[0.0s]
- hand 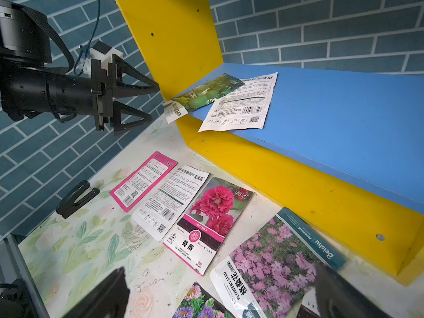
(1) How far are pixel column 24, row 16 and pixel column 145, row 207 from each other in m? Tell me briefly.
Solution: Approximately 0.354 m.
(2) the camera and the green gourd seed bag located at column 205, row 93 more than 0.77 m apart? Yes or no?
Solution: No
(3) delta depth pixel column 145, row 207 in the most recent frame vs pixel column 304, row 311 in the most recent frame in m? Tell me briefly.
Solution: It's 0.215 m deeper.
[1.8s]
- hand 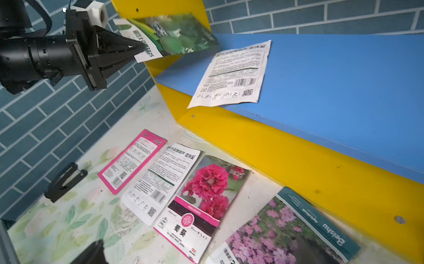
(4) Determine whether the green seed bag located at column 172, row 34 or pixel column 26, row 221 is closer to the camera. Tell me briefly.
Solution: Looks like the green seed bag located at column 172, row 34.
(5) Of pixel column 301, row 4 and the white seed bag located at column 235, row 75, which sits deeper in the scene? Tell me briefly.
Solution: Pixel column 301, row 4 is farther.
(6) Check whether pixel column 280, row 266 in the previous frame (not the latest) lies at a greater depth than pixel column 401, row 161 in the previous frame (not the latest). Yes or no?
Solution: Yes
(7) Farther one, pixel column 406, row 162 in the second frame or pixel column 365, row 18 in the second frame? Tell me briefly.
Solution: Pixel column 365, row 18 in the second frame, it's more distant.
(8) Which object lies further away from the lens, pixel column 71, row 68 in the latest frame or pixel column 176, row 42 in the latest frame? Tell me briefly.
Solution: Pixel column 176, row 42 in the latest frame is farther.
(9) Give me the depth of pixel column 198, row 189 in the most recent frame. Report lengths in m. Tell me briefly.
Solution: 0.401 m or so.
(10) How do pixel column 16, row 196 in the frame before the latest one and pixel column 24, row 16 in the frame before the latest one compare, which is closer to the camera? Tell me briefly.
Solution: Pixel column 24, row 16 in the frame before the latest one is nearer.
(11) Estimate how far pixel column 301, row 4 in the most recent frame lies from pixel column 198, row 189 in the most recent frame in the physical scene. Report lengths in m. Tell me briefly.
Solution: roughly 0.478 m
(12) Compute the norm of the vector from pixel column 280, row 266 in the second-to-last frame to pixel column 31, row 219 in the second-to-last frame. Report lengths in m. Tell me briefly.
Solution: 0.725 m or so.
